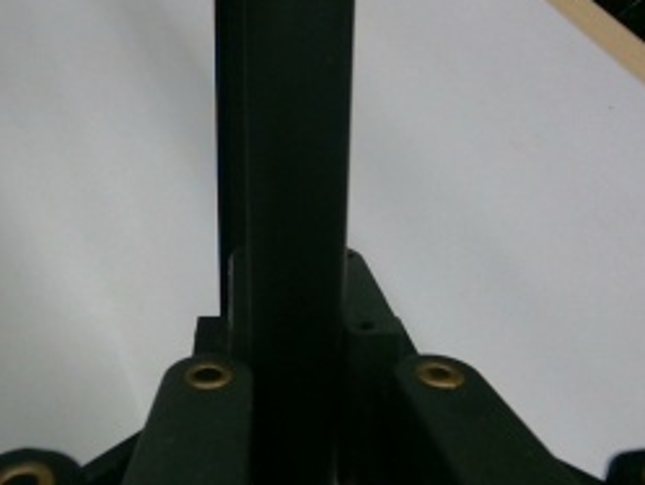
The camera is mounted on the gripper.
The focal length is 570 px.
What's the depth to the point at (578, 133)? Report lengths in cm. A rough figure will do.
about 35cm
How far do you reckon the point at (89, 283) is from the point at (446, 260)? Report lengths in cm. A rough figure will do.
about 15cm
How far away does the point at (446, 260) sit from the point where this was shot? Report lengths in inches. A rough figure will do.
about 10in
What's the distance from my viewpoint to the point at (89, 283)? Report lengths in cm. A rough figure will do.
about 19cm
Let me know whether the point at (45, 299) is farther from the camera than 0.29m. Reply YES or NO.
NO
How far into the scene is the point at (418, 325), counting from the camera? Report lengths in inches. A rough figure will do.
about 9in
